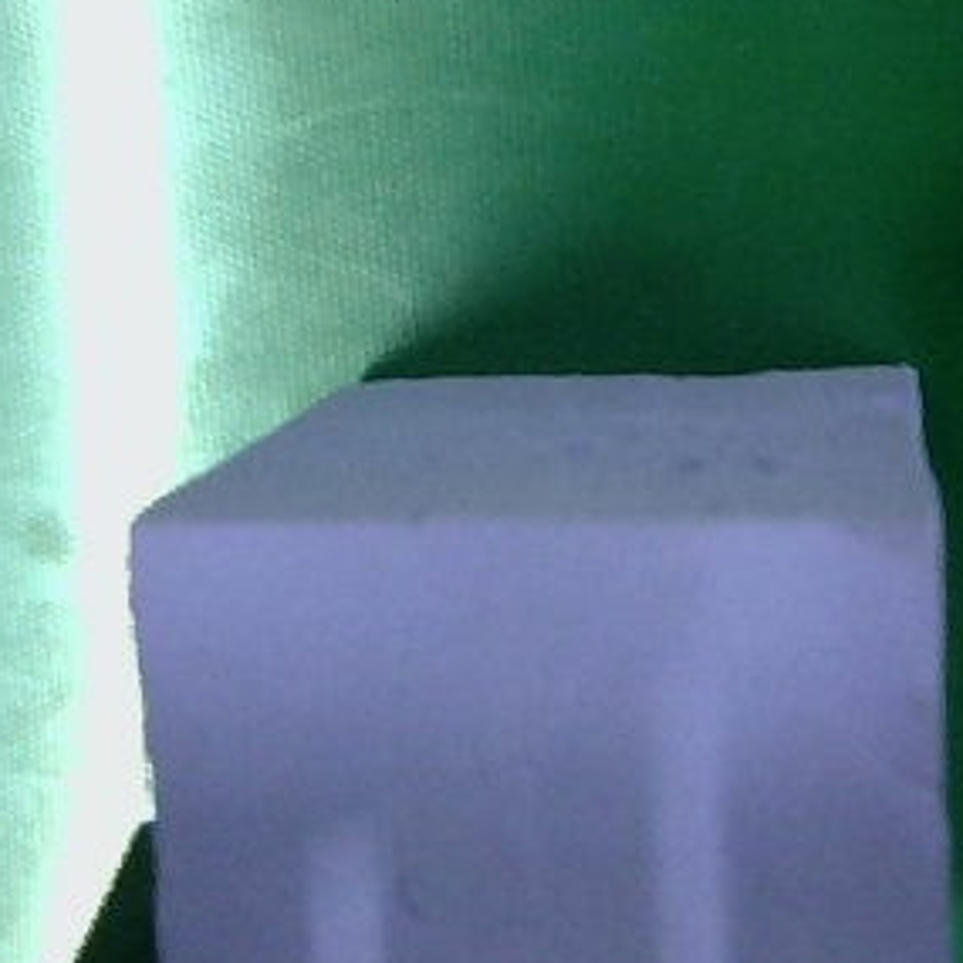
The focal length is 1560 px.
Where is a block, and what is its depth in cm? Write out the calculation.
Pixel: (555, 741)
Edge pixels: (150, 757), (944, 739)
Span in pixels = sqrt((944 - 150)^2 + (757 - 739)^2) = 794 px
Actual span ≈ 5.9 cm
Distance = focal length * actual span / span in pixels = 1560 * 5.9 / 794 = 11.6 cm
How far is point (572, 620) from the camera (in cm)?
11.3
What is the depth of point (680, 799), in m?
0.112
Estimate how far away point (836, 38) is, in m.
0.153
